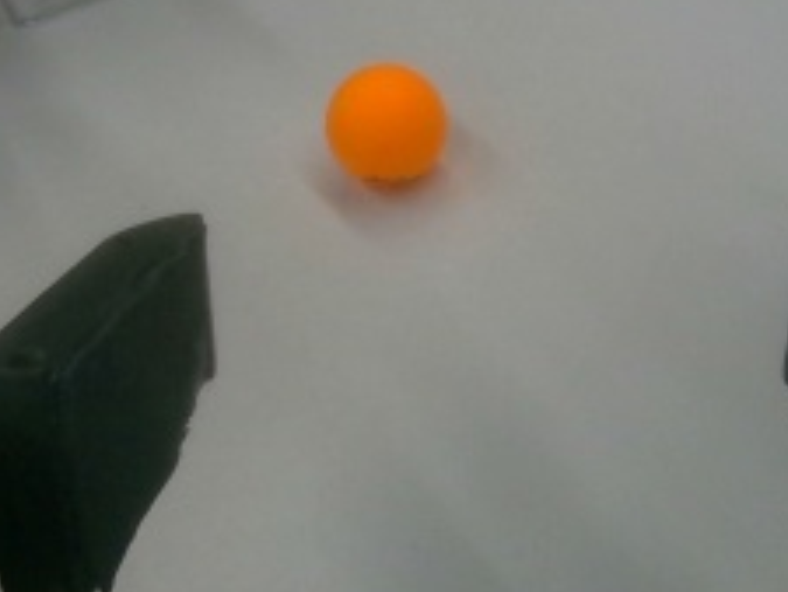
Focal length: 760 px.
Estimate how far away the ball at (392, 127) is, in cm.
24.7
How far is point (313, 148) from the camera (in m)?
0.28
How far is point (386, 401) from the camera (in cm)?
20.9
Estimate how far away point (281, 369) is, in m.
0.22
